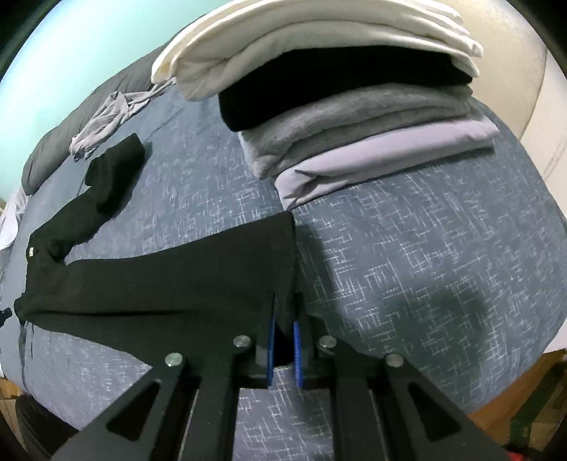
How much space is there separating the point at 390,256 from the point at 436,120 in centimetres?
13.6

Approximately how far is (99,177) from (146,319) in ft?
1.003

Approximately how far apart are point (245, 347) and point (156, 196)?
27.4cm

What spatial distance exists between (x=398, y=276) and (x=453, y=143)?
0.136m

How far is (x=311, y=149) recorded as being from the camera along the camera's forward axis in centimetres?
16.3

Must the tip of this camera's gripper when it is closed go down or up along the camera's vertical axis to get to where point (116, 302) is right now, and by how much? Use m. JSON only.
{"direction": "down", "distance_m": 0.022}

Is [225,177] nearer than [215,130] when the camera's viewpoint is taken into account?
Yes

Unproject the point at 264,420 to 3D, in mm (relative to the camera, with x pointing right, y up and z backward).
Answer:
(-12, -118, -110)

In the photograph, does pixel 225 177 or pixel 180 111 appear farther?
pixel 180 111

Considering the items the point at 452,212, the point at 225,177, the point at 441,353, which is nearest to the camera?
the point at 441,353

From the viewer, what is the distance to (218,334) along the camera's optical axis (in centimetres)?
14.8

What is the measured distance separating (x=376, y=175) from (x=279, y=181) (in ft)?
0.282

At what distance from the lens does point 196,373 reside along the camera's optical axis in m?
0.065

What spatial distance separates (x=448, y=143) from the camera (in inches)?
5.40

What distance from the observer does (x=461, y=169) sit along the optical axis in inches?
5.91

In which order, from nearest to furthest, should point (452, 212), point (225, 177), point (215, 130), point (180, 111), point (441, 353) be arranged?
point (441, 353) < point (452, 212) < point (225, 177) < point (215, 130) < point (180, 111)

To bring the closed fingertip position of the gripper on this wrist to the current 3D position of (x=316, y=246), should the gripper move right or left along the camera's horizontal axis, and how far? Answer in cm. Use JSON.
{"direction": "right", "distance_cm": 2.5}

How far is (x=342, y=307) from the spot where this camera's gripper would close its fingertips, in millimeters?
40

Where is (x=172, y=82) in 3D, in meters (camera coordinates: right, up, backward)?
(-0.419, 0.614, -0.581)

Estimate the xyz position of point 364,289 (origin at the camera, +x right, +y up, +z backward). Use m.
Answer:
(0.055, -0.031, -0.137)

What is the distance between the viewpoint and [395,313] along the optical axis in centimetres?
12.3

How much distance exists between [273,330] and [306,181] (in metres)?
0.126

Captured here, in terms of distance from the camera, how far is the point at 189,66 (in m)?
0.090

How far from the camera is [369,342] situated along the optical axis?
0.395 ft

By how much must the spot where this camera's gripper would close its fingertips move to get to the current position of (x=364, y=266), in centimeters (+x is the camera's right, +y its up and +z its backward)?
(5.6, 2.0, -1.6)

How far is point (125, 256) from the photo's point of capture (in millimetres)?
236

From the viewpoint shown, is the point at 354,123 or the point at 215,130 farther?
the point at 215,130
